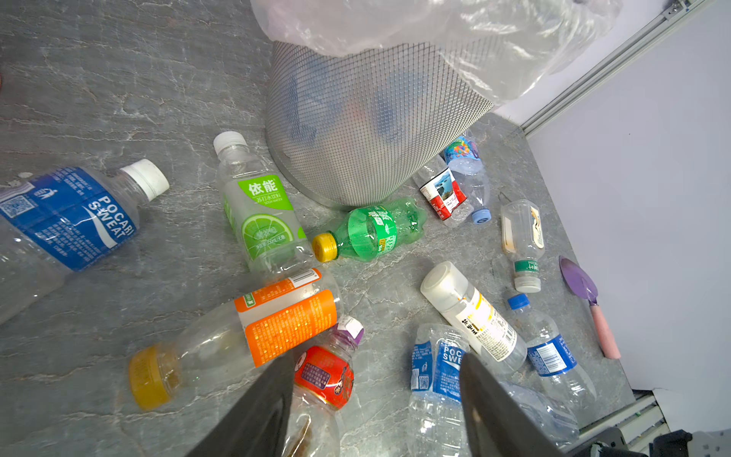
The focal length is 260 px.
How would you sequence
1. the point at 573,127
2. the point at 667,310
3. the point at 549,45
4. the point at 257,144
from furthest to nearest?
1. the point at 573,127
2. the point at 667,310
3. the point at 257,144
4. the point at 549,45

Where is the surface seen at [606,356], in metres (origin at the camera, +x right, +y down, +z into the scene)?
(0.495, 0.256, 0.533)

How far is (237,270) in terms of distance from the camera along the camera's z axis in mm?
267

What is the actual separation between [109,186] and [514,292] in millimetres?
564

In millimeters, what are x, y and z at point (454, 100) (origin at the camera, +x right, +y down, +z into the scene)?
(68, -92, 203)

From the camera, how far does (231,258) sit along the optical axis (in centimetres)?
26.9

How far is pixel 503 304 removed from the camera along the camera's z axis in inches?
17.59

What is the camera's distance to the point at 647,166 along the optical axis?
59.2 cm

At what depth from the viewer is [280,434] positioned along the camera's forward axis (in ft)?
0.28

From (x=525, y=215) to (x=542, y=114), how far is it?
480 mm

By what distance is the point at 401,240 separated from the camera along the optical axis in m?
0.33

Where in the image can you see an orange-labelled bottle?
[285, 320]

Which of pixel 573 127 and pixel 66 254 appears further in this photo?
pixel 573 127

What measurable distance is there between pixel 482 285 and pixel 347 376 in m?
0.30

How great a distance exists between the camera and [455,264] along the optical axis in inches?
16.90

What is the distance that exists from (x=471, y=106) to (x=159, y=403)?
317mm

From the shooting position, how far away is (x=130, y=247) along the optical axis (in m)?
0.23

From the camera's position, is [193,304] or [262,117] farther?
[262,117]
